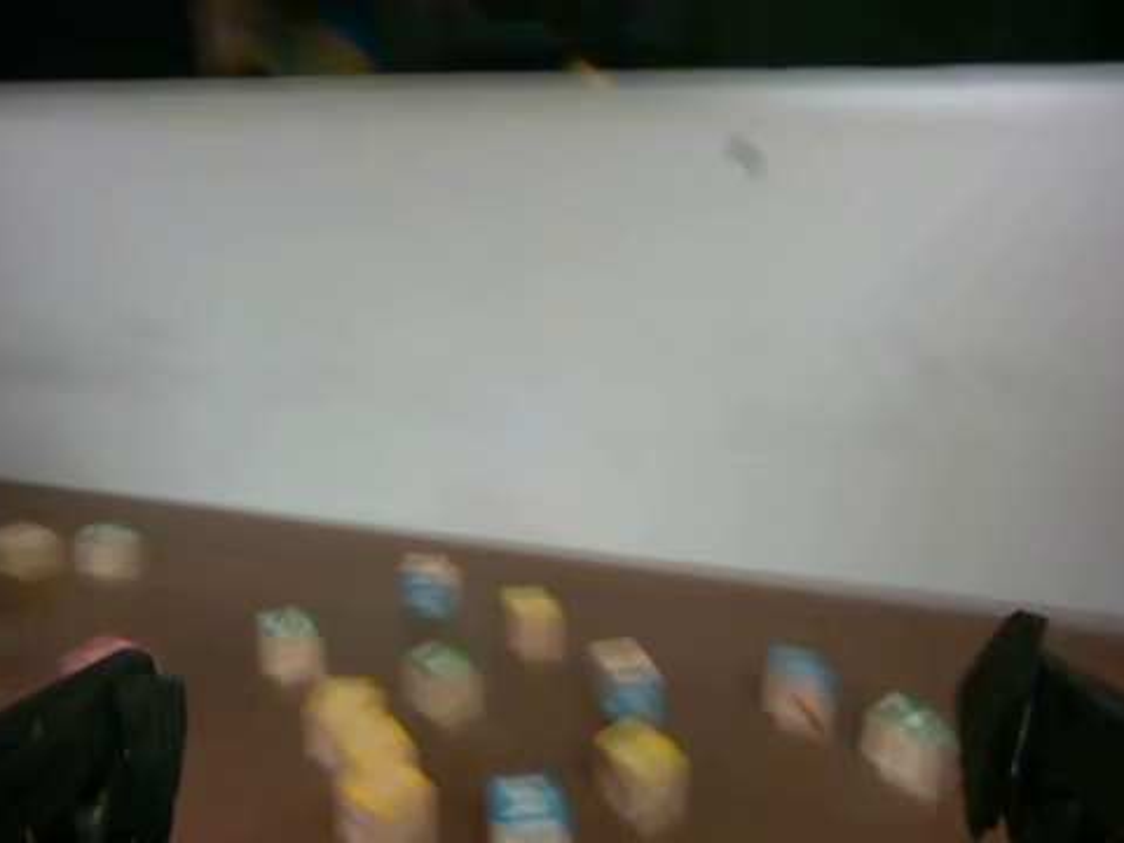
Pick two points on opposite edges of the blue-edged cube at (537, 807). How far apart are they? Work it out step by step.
Physical size ≈ 3.6 cm
Endpoints: (488, 807), (567, 807)
Size in the image = 567 − 488 = 79 px
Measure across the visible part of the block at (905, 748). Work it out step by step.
Physical size ≈ 4.5 cm
Endpoints: (890, 780), (928, 704)
Size in the image = √((928 − 890)² + (780 − 704)²) = 85 px
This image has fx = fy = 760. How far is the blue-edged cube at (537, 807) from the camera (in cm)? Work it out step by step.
Distance from the camera = focal length × physical size / size in the image = 760 × 3.6 / 79 = 34.6 cm
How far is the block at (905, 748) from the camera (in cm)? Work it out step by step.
Distance from the camera = focal length × physical size / size in the image = 760 × 4.5 / 85 = 40.2 cm
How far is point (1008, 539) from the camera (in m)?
0.582
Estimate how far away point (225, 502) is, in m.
0.744
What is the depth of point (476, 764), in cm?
40.9
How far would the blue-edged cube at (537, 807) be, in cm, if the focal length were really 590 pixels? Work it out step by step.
Distance from the camera = focal length × physical size / size in the image = 590 × 3.6 / 79 = 26.9 cm
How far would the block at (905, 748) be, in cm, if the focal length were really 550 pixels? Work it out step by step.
Distance from the camera = focal length × physical size / size in the image = 550 × 4.5 / 85 = 29.1 cm
